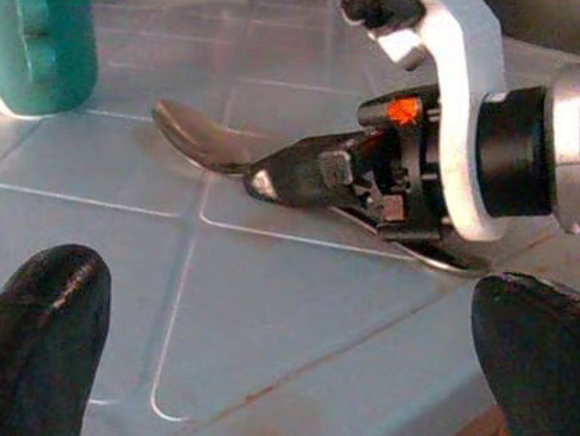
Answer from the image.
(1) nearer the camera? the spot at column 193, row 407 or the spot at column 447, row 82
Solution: spot at column 193, row 407
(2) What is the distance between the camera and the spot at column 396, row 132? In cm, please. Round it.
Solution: 22
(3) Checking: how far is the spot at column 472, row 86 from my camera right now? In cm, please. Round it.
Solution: 20
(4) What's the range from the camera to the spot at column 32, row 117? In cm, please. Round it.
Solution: 33
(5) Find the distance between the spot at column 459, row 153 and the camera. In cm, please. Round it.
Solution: 20
